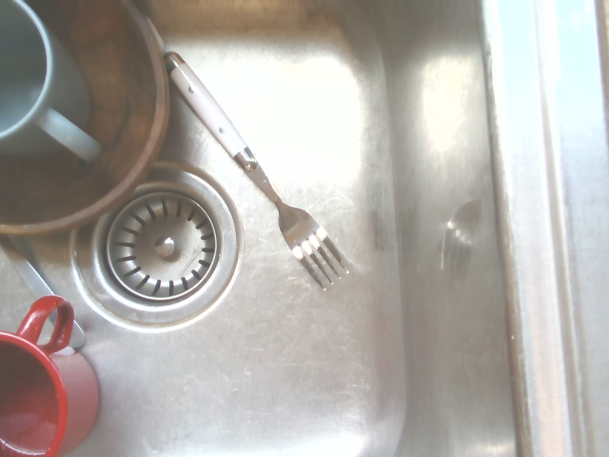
Determine whether the drain strainer located at <162, 248> is narrower than 4.4 cm. (Y/N) Answer: N
What's nearer the camera in this picture, the blue-gray mug located at <45, 97> or the brown bowl located at <55, 192>? Answer: The blue-gray mug
What's the spatial distance between the fork located at <307, 238> and the brown bowl located at <55, 192>? Answer: 17.7 cm
